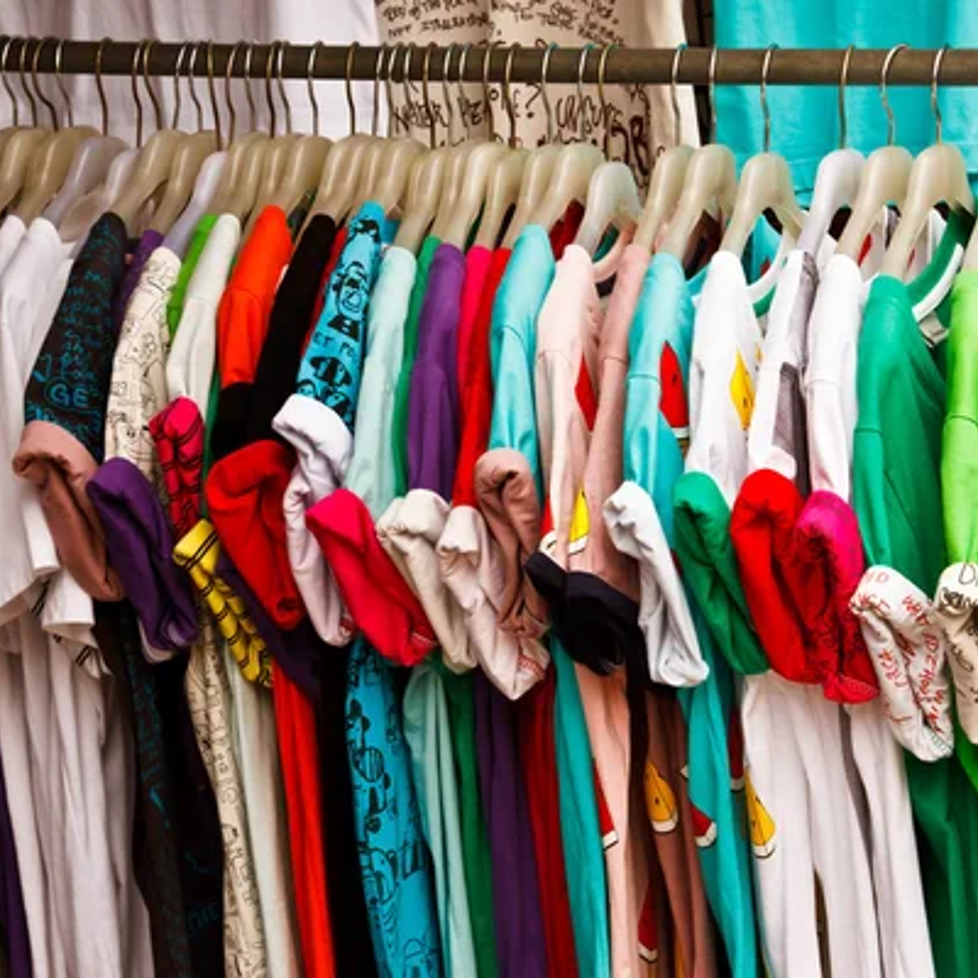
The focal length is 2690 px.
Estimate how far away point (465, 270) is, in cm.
236.5
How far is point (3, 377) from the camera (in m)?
2.365
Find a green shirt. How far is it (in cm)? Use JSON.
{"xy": [409, 358], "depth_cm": 234.9}
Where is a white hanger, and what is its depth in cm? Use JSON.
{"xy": [930, 187], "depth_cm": 236.0}
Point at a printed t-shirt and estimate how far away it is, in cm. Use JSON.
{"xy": [717, 458], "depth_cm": 217.3}
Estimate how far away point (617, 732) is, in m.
2.269
